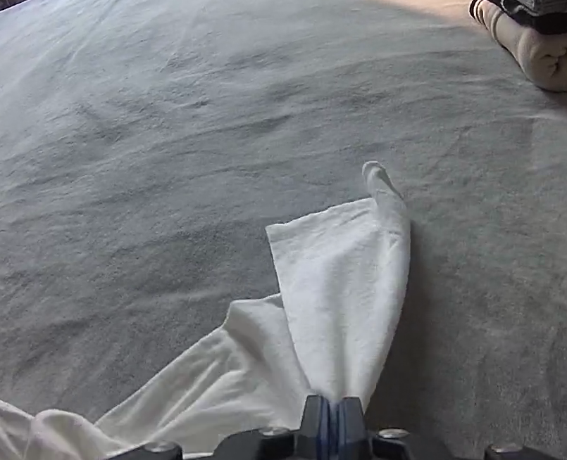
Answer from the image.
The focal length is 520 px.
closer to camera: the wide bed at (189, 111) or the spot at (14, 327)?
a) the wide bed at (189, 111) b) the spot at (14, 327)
b

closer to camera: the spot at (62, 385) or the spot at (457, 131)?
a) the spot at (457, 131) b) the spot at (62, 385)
b

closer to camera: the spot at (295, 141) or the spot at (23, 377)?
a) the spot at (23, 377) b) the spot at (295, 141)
a

